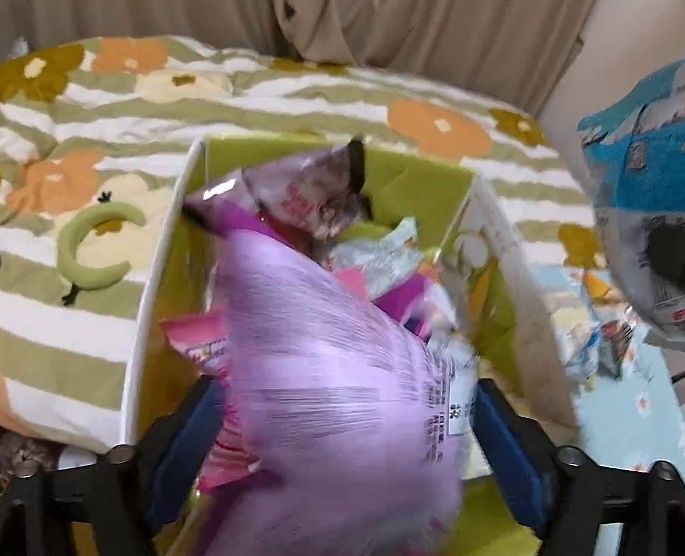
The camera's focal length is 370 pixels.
Input: Report the depth value at the surface at <151, 38>. Measure in centimeters.
Output: approx. 83.2 cm
Input: Looking at this photo, what's the depth of the surface at <491, 122>? Measure in centimeters.
Output: approx. 101.5 cm
Input: Give me the depth of the surface at <91, 232>. Measure in centimeters.
Output: approx. 53.4 cm
Input: is the camera less than 10 cm away from the surface at <390, 255>
Output: no
Input: Tell me the distance from the viewpoint to the surface at <550, 169>. Measure in centimeters.
Output: approx. 91.3 cm
Input: how far apart the surface at <491, 122> and the surface at <550, 169>
Measure in centimeters.
Output: approx. 24.3 cm
Input: Estimate how far from the lens the surface at <392, 182> is. Measure in centimeters.
Output: approx. 31.3 cm
